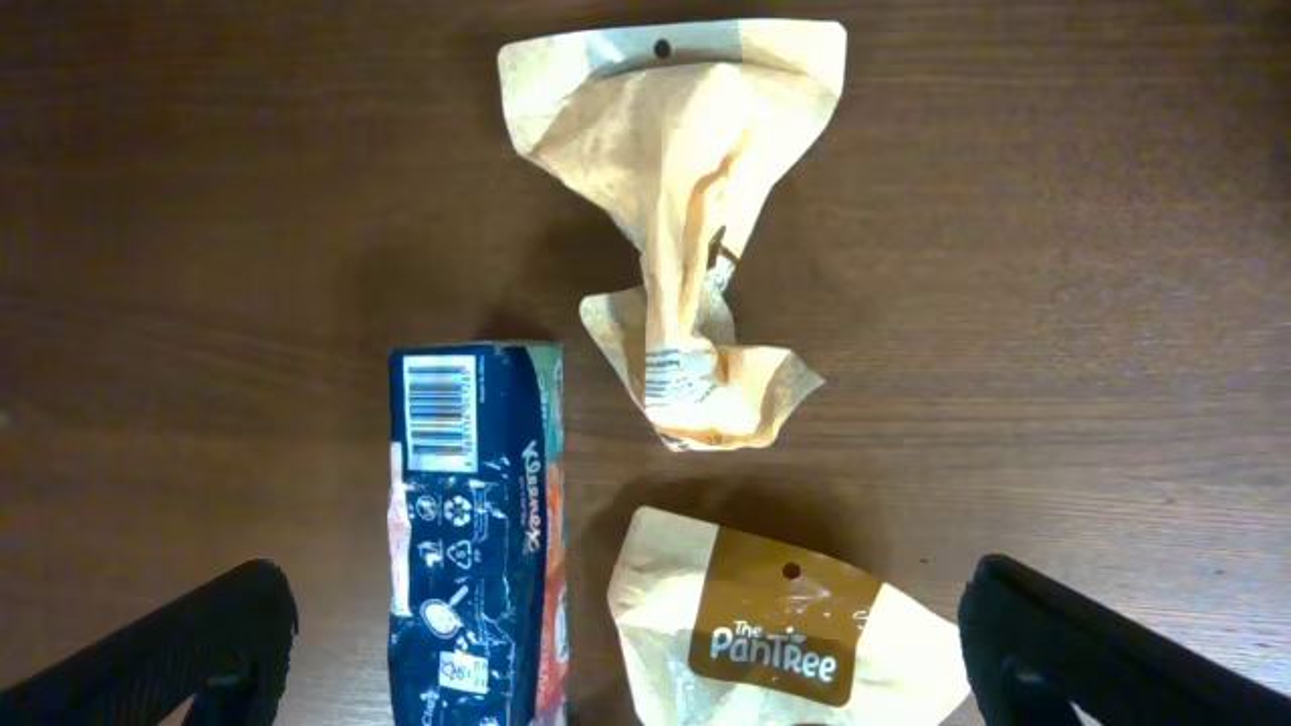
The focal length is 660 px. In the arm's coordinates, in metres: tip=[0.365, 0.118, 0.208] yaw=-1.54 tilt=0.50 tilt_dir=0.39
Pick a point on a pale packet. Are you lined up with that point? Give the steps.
Pale packet: pixel (769, 636)
Where the gripper would land: (723, 454)
Error right in the picture ≈ 0.018 m
Error up in the picture ≈ -0.080 m
Picture right, in the arm's axes = (cos(yaw), sin(yaw)) = (cos(-1.54), sin(-1.54)) = (0.031, -1.000)
Picture up, in the arm's axes = (-sin(yaw), cos(yaw)) = (1.000, 0.031)
Move = error right · picture right + error up · picture up = 0.018 · (0.031, -1.000) + (-0.080) · (1.000, 0.031) = (-0.079, -0.020) m
Goal = tip + move = (0.365, 0.118) + (-0.079, -0.020) = (0.286, 0.098) m
Distance to move = √((-0.079)² + (-0.020)²) = 0.081 m
Lined up (within 0.02 m)? 0.081 ≥ 0.02, so no
